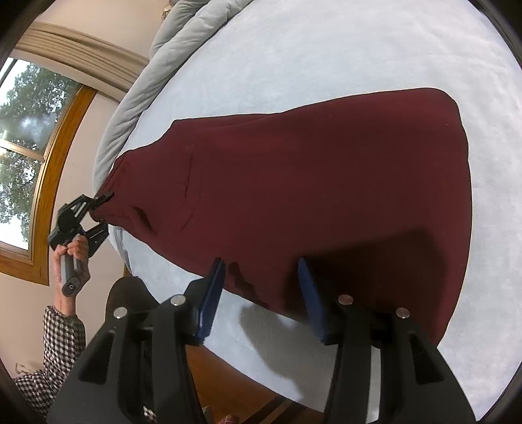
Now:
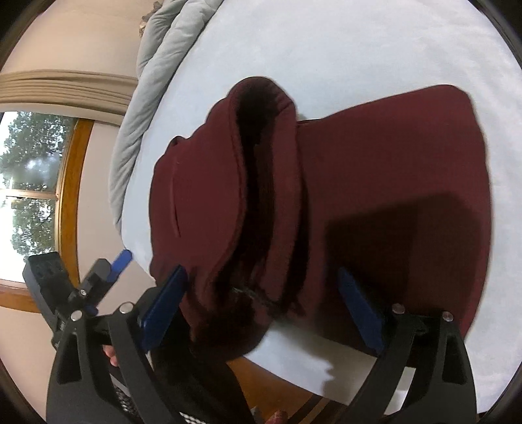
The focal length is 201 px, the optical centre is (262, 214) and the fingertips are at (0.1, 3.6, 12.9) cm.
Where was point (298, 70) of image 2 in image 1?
[309, 72]
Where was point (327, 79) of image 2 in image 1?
[337, 84]
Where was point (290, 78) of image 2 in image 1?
[300, 78]
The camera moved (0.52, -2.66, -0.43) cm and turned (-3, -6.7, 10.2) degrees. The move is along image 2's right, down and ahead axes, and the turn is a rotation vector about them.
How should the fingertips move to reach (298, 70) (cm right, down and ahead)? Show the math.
Match in image 1: (309, 72)
Lens distortion: too large to triangulate
Depth ≈ 18.2 cm
Right of the camera ≈ 4.0 cm
Down from the camera ≈ -16.4 cm
From the fingertips = (right, down, depth) − fingertips = (4.0, -16.4, 18.2) − (0.1, 3.6, 12.9) = (3.9, -20.0, 5.3) cm
Would the fingertips close on that exact spot? no
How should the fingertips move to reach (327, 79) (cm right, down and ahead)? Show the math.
Match in image 1: (337, 84)
Lens distortion: too large to triangulate
Depth ≈ 15.4 cm
Right of the camera ≈ 6.2 cm
Down from the camera ≈ -13.0 cm
From the fingertips = (right, down, depth) − fingertips = (6.2, -13.0, 15.4) − (0.1, 3.6, 12.9) = (6.1, -16.6, 2.5) cm
Would the fingertips close on that exact spot? no
